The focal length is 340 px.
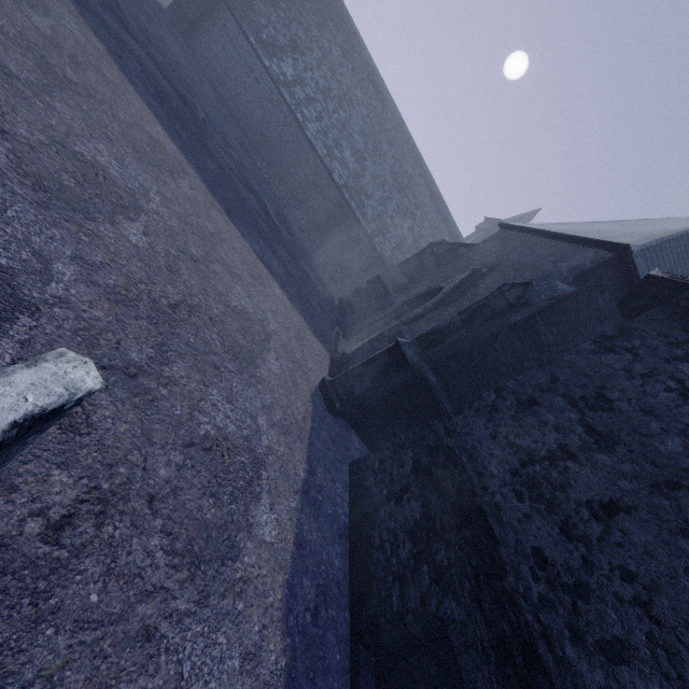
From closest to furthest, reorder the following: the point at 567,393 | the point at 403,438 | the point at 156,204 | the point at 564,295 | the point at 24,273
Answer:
the point at 24,273
the point at 567,393
the point at 156,204
the point at 403,438
the point at 564,295

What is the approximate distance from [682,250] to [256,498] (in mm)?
12061

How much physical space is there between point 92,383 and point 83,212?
171 inches

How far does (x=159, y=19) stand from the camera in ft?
50.2

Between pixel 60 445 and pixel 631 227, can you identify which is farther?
pixel 631 227

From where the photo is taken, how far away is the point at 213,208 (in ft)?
29.3

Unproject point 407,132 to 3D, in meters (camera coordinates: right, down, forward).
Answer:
(4.59, -15.41, 25.09)

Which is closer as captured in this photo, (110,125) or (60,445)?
(60,445)

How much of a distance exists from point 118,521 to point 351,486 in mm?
4950

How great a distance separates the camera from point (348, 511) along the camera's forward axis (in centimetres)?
668

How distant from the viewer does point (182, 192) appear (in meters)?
7.76

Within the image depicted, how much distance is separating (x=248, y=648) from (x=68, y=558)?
199 centimetres

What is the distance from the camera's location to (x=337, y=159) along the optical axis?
20.8m

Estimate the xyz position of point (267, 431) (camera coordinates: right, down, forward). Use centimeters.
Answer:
(-128, 144, 571)

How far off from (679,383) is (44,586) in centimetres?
739

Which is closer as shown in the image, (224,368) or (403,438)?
(224,368)

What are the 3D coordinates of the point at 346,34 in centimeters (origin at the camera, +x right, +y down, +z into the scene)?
(10, -2007, 2234)

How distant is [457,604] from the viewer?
433 cm

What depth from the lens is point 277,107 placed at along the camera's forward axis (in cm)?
1933

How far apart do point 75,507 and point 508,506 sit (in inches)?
200

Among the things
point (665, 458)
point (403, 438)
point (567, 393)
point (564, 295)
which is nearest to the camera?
point (665, 458)

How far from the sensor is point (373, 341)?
11.1 m

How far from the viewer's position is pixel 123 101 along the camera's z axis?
754 centimetres
